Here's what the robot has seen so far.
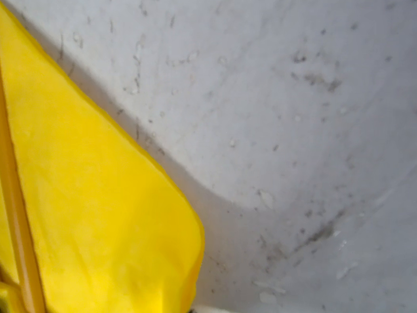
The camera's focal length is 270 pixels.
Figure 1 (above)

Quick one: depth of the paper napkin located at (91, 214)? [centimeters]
10.1 cm
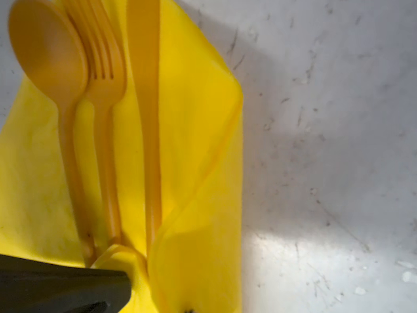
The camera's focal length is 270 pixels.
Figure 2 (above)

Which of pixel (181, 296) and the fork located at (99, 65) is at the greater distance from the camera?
the fork located at (99, 65)
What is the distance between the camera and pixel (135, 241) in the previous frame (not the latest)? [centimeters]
9.9 cm
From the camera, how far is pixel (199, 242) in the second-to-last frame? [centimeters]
9.4 cm
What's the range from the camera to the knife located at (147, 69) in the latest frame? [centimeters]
11.9 cm
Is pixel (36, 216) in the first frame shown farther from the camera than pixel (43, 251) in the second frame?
no
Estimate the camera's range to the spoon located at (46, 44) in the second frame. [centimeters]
12.0 cm
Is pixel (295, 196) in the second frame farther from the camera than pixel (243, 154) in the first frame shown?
yes
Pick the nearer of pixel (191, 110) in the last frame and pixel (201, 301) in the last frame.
pixel (201, 301) in the last frame
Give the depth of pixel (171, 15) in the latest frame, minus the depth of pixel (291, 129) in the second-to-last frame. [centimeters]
3.0 cm
